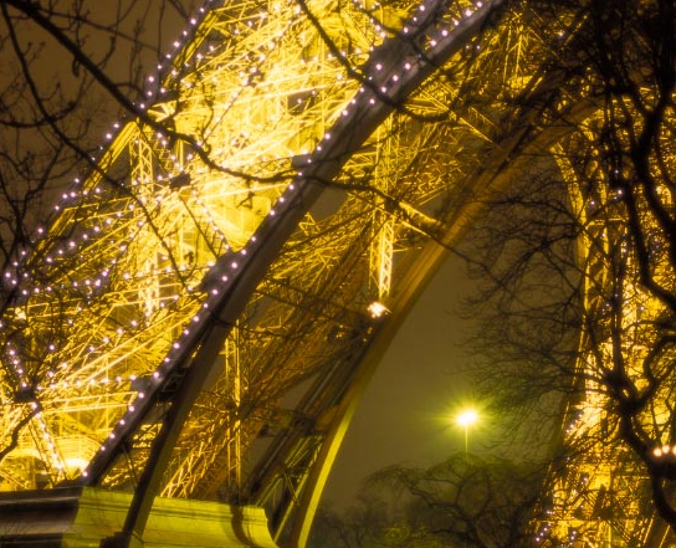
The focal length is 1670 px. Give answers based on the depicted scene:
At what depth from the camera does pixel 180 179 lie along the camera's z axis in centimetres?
915

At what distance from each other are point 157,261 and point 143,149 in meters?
2.81

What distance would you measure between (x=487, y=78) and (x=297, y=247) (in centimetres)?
631

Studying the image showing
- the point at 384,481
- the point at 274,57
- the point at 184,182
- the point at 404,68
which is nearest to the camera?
the point at 184,182

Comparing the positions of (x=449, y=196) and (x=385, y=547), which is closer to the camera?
(x=449, y=196)

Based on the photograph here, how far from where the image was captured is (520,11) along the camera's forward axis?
24.3m

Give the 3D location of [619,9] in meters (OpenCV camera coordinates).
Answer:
(2.88, -2.70, 17.00)

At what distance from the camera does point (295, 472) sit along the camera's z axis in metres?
42.9

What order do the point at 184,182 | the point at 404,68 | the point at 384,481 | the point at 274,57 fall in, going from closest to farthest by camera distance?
the point at 184,182 → the point at 404,68 → the point at 274,57 → the point at 384,481

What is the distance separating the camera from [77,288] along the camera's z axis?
35.7 metres

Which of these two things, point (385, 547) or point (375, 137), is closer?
point (375, 137)

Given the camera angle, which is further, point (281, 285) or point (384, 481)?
point (384, 481)

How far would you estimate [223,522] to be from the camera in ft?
133

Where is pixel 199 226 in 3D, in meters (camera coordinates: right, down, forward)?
(-0.62, -0.21, 7.54)

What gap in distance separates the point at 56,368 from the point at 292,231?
265 inches

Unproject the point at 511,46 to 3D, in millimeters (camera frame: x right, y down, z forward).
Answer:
(3582, -4697, 34446)

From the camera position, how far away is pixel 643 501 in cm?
4941

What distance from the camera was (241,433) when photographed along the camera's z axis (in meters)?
40.6

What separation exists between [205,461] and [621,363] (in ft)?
72.7

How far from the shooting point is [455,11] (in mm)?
32122

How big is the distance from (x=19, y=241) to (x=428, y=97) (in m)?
23.9

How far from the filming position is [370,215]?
37.7 metres

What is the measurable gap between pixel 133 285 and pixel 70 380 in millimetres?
2766
